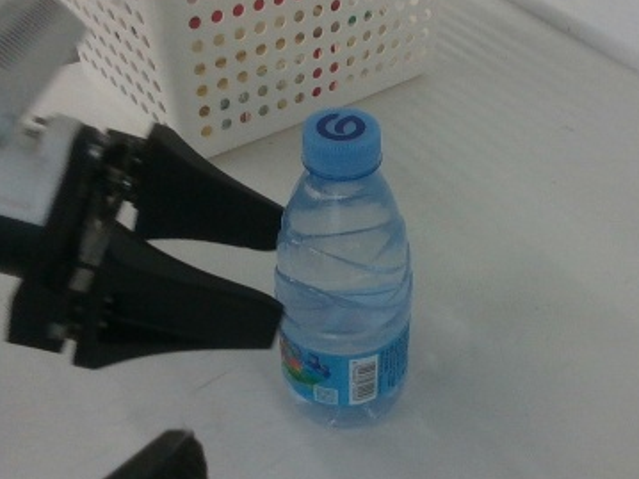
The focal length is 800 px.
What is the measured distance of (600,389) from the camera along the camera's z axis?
1.413ft

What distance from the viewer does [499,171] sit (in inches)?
23.15

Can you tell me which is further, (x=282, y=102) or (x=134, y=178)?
(x=282, y=102)

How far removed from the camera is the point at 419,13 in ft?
2.121

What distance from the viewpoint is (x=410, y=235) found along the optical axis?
53.5 cm

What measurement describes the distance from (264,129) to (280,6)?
0.314ft

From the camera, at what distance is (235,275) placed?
50.4cm

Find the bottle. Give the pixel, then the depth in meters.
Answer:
(344, 269), 0.331 meters

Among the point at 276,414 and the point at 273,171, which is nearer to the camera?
the point at 276,414

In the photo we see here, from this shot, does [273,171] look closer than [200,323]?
No

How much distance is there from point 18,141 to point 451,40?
1.725 feet

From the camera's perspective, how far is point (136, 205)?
38.1cm

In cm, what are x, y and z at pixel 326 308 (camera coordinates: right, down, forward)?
(0.3, 2.9, 34.1)

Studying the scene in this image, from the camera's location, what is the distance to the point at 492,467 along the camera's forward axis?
396mm

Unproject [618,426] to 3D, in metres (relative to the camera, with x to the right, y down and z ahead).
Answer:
(0.158, 0.099, 0.411)

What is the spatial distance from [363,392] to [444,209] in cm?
21.2

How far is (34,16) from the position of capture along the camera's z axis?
0.305 meters

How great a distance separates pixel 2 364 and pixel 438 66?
43.3 centimetres
